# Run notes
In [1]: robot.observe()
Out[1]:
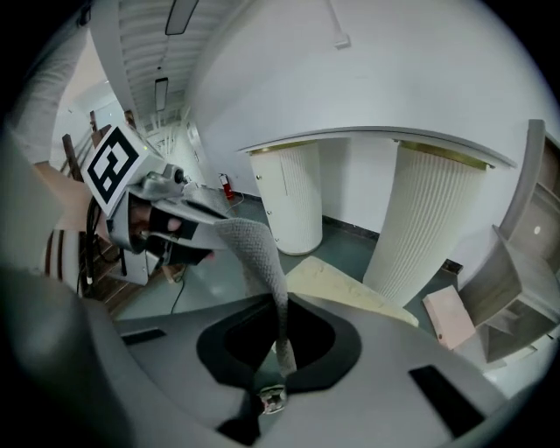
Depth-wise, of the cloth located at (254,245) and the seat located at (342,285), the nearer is the cloth.
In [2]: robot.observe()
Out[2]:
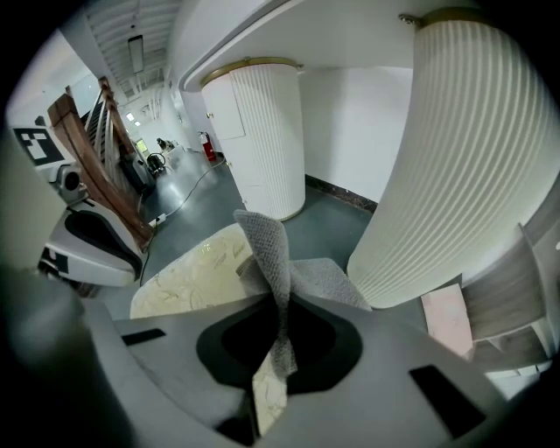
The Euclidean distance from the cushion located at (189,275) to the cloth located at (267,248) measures 11.9 cm.
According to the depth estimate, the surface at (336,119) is 53.8 cm from the camera.
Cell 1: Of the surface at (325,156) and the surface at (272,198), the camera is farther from the surface at (325,156).
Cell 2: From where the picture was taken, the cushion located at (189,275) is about 13.8 cm away.
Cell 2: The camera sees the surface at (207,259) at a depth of 15.1 cm.
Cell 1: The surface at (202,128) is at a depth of 202.1 cm.
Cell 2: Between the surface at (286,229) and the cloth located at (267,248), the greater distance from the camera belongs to the surface at (286,229).
